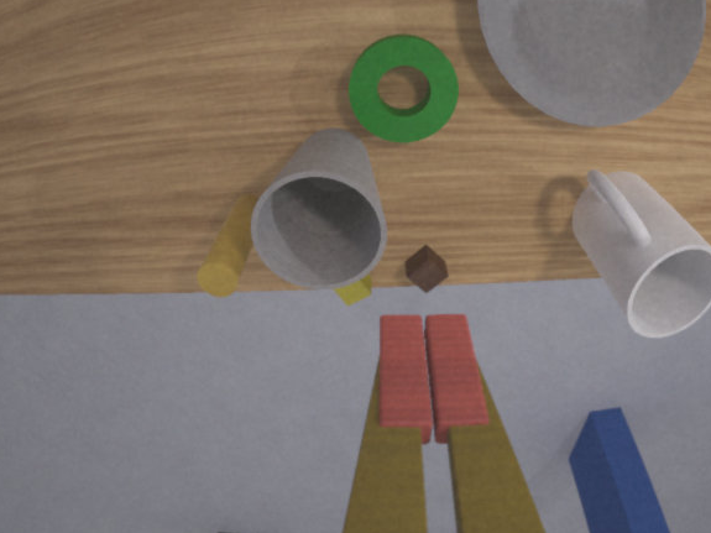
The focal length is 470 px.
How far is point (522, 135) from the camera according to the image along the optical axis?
11.52 inches

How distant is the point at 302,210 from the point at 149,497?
109.32 inches

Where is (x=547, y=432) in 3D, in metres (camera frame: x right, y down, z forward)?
(0.828, 0.727, 1.844)

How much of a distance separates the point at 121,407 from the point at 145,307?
675 millimetres

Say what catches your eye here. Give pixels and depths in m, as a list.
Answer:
- cube (425, 268): 0.330 m
- cylinder (229, 250): 0.269 m
- plate (592, 35): 0.246 m
- cup (322, 214): 0.297 m
- mug (631, 260): 0.243 m

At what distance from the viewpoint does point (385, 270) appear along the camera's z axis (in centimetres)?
35.9

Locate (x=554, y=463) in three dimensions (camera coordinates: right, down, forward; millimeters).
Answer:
(953, 958, 1999)

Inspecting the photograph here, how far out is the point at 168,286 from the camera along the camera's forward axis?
37.6 centimetres

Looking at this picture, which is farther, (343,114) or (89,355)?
(89,355)

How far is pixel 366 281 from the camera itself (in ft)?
1.150

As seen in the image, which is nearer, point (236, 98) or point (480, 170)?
point (236, 98)

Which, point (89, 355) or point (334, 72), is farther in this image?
point (89, 355)

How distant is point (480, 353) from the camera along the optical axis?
156.8 cm

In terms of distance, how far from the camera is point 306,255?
264 mm

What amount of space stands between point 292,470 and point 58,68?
2089 mm

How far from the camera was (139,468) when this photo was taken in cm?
216.3

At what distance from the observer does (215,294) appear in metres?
0.268

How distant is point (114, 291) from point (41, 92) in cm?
18.3
